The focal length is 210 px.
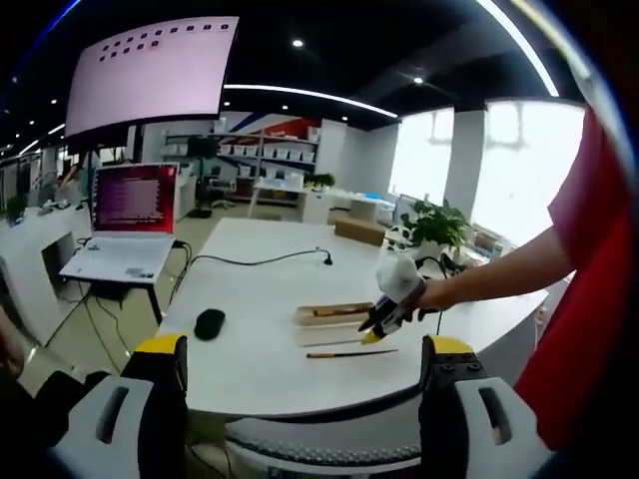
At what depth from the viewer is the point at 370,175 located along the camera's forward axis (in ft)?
18.523

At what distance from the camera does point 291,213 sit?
4798mm

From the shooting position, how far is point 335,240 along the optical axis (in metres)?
1.164

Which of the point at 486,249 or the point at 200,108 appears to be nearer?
the point at 200,108

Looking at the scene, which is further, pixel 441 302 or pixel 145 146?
pixel 145 146

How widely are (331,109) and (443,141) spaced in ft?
12.361

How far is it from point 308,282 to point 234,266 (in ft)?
0.902

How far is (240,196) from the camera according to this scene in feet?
17.629

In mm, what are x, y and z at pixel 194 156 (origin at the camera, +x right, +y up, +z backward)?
(-2337, 1688, -3447)

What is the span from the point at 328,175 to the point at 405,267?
357.1 cm

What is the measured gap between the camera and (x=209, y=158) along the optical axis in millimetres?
3608

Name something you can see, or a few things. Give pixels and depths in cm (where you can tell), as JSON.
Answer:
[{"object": "laptop", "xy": [125, 215]}, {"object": "case", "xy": [334, 313], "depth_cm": 56.1}, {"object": "plant", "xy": [436, 225], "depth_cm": 102.9}]

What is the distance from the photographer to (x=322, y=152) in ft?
19.133

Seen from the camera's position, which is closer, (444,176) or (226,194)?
(444,176)

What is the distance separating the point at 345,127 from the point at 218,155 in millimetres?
3883

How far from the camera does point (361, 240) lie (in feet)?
4.018

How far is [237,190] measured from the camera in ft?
17.627

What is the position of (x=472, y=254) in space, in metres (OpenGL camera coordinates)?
(1.022, -0.084, -1.065)
